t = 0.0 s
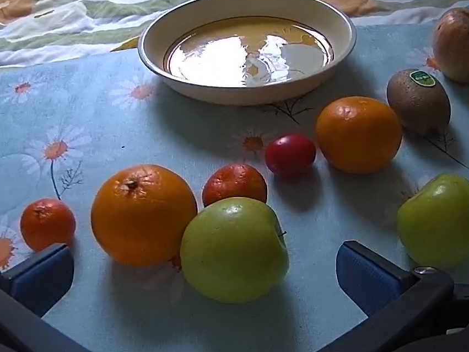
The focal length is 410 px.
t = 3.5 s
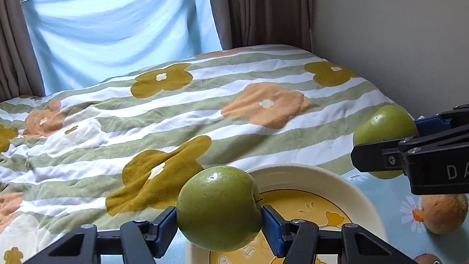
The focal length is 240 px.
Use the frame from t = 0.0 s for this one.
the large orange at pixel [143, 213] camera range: 208 mm.
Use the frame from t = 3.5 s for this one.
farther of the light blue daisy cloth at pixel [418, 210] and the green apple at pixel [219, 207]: The light blue daisy cloth.
